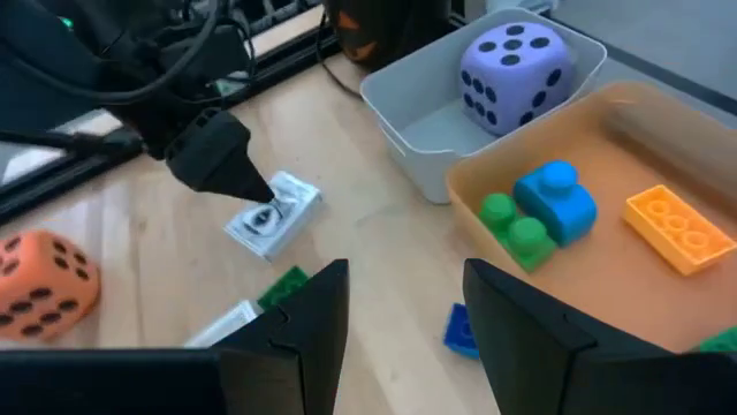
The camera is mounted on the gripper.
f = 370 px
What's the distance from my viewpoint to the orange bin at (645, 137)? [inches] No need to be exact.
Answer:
About 12 inches.
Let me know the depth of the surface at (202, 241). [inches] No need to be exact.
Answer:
About 16 inches.
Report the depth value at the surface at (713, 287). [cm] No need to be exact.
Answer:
About 26 centimeters.
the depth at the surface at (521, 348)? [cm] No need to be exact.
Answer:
About 7 centimeters.
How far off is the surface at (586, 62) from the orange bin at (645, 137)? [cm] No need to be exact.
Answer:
About 8 centimeters.
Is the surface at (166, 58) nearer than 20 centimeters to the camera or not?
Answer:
Nope.
